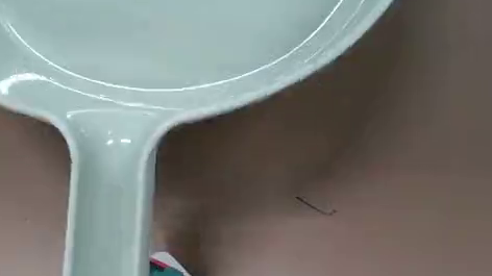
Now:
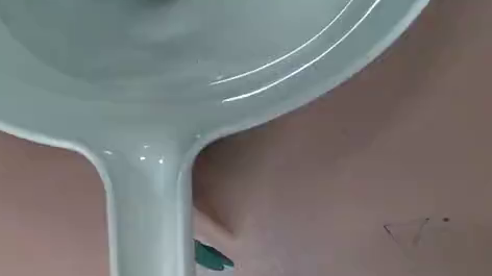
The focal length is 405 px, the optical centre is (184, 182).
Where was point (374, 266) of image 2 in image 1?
out of view
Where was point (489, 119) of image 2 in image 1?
out of view
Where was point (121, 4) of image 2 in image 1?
out of view
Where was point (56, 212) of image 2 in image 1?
out of view
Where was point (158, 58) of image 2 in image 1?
out of view
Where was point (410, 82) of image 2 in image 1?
out of view
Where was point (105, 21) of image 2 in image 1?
out of view
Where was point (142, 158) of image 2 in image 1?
moved
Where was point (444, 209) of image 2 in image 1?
out of view
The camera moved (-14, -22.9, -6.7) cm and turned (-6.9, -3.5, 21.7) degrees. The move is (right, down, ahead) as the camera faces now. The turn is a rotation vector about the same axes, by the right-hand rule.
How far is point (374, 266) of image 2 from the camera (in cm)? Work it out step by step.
Same point in image 1: out of view, so can't triangulate
Depth ~ 22.3 cm
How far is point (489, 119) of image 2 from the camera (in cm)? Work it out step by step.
Same point in image 1: out of view, so can't triangulate
Depth ~ 18.8 cm
